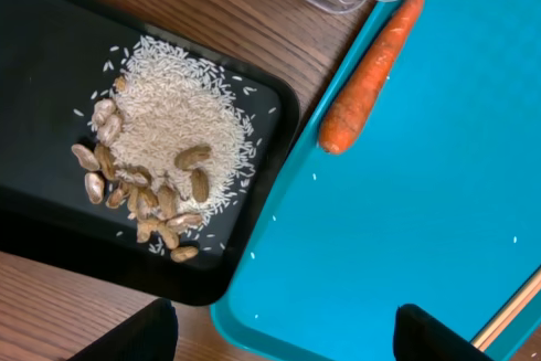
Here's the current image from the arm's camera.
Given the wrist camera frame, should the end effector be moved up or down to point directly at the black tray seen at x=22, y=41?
Up.

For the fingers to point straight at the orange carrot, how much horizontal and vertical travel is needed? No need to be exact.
44 mm to the right; 9 mm up.

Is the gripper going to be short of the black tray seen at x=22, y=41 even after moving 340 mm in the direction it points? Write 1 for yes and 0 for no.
0

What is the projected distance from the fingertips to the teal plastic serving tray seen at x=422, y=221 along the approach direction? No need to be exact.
202 mm.

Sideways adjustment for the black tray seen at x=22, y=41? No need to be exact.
182 mm to the left.

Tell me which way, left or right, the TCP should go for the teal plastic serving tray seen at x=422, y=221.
Right.

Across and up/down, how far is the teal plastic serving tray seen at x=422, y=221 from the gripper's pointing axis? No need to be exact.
120 mm to the right; 91 mm down.

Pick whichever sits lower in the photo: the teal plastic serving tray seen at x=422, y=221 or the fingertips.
The fingertips.

